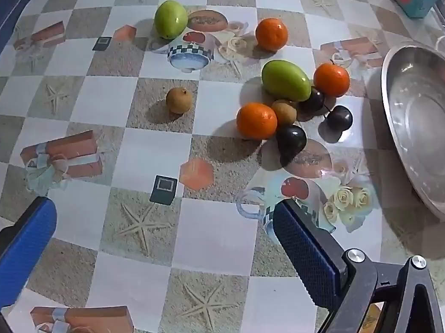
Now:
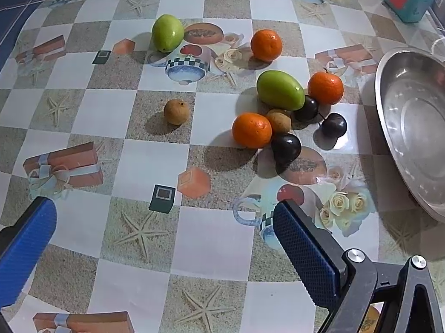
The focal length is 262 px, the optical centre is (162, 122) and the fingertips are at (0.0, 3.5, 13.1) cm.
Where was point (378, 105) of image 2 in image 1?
[384, 99]
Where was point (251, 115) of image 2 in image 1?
[257, 105]
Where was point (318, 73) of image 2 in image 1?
[324, 65]
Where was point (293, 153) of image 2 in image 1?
[298, 146]
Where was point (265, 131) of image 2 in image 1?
[271, 122]
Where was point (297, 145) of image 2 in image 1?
[302, 138]
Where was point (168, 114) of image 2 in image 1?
[171, 102]
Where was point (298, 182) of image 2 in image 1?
[303, 175]
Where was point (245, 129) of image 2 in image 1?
[250, 119]
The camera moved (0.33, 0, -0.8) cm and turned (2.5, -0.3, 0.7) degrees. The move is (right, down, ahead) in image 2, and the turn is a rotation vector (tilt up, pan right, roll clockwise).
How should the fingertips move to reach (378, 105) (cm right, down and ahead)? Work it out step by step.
Match in image 1: (384, 99)
Lens distortion: too large to triangulate
Depth: about 19.9 cm
Right of the camera: about 22.0 cm
Down from the camera: about -1.8 cm
Offset = (right, down, depth) - fingertips = (22.0, -1.8, 19.9) - (0.0, 3.5, 13.1) = (22.0, -5.3, 6.8) cm
Between the fingers? no
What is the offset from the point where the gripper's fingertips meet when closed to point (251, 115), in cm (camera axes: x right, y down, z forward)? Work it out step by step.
Match in image 1: (257, 105)
Lens distortion: small
Without the rotation = (257, 105) rotated by (-2.5, 0.3, -0.7) degrees = (258, 115)
Parallax in x = 258 - 251 = 7 px, too small to triangulate
Depth: about 22.3 cm
Right of the camera: about 7.9 cm
Down from the camera: about -0.6 cm
Offset = (right, down, depth) - fingertips = (7.9, -0.6, 22.3) - (0.0, 3.5, 13.1) = (7.9, -4.1, 9.2) cm
Between the fingers? no
